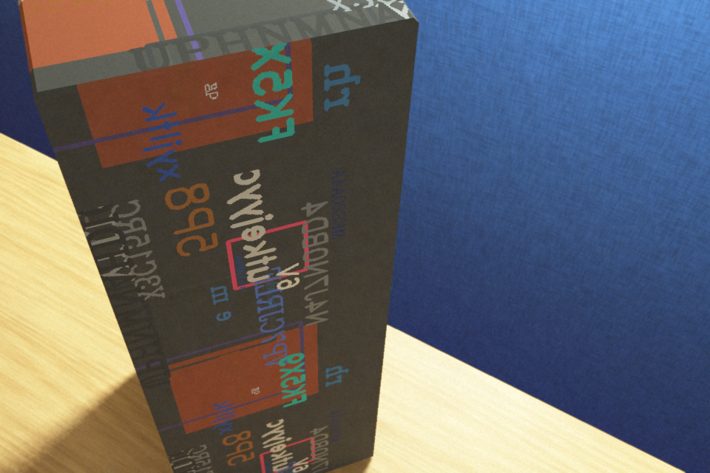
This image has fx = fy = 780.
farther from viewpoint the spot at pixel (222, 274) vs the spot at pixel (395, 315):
the spot at pixel (395, 315)
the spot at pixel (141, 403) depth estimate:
31.5 cm
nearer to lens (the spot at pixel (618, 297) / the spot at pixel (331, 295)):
the spot at pixel (331, 295)
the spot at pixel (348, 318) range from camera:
22.1 cm
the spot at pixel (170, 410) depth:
22.4 cm
